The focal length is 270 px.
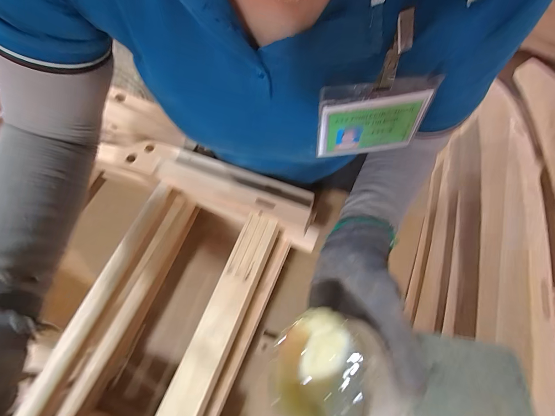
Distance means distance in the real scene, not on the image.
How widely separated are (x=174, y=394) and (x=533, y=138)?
0.546 metres

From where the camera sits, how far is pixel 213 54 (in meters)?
0.215

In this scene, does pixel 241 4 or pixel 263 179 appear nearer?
pixel 241 4

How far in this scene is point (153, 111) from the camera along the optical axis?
509 millimetres

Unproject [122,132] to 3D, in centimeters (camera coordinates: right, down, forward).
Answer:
(-26.7, -13.1, 48.5)

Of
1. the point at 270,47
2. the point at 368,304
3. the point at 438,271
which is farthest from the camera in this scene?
the point at 438,271

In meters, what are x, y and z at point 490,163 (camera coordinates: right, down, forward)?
(0.277, -0.057, 0.341)

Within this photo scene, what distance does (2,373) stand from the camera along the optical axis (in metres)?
0.199

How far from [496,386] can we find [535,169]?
0.298 metres

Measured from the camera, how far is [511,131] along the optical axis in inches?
13.76

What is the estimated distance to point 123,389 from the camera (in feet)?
1.638

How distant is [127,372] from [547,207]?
68.6cm

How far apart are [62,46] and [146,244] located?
26.9 cm

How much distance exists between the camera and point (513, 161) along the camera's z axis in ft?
1.033

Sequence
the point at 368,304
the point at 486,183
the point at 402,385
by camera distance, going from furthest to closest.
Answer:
the point at 486,183 → the point at 368,304 → the point at 402,385

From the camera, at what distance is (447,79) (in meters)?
0.214

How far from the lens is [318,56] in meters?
0.205

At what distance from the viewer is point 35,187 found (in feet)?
0.844

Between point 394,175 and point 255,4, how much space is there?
207 millimetres

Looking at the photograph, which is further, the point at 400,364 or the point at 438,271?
the point at 438,271

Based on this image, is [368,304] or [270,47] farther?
[270,47]

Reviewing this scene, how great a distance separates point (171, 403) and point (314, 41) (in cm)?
39.1

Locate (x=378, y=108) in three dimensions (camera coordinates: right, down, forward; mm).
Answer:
(88, -87, 234)
